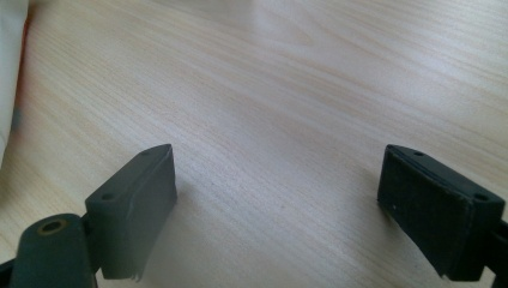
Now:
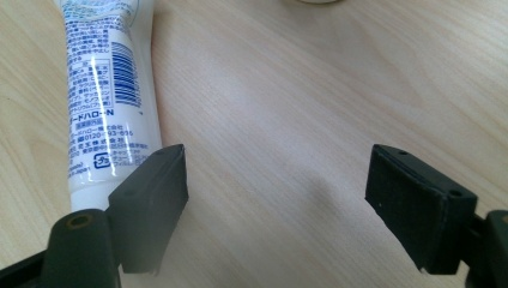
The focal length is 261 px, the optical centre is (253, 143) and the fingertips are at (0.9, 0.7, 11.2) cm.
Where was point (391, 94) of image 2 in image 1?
[281, 38]
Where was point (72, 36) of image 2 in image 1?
out of view
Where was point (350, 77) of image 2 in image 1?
[238, 30]
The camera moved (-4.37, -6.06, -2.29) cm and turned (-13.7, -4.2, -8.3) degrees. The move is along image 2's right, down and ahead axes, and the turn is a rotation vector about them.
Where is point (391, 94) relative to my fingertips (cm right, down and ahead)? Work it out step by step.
Match in image 1: (281, 38)
Lens distortion: small
Corrected for the turn = (281, 38) rotated by (13.7, 4.2, 8.3) degrees = (328, -38)
Shift in y = -38 - 94 = -132 px
Pixels from centre = -38 - 143 = -181 px
Depth = (focal length * move down - pixels from centre * move ahead) / shift = (261 * (-6.06) - (-181) * (-2.29)) / (-132) = (-1581.66 - 414.49) / (-132) = -1996.15 / (-132) = 15.1 cm
Right of the camera = (x - centre x) * depth / focal length = (391 - 253) * 15.1 / 261 = 8.0 cm
Down from the camera = (y - centre y) * depth / focal length = (94 - 143) * 15.1 / 261 = -2.8 cm
From the fingertips = (right, down, depth) - fingertips = (8.0, -2.8, 15.1) - (0.9, 0.7, 11.2) = (7.1, -3.5, 3.9) cm
Between the fingers? no
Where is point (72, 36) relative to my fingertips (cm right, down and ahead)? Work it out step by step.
Match in image 1: out of view, so can't triangulate
Depth ≈ 11.8 cm
Right of the camera = (x - centre x) * depth / focal length = (72 - 253) * 11.8 / 261 = -8.2 cm
Down from the camera = (y - centre y) * depth / focal length = (36 - 143) * 11.8 / 261 = -4.8 cm
From the fingertips = (right, down, depth) - fingertips = (-8.2, -4.8, 11.8) - (0.9, 0.7, 11.2) = (-9.1, -5.5, 0.6) cm
Between the fingers? no
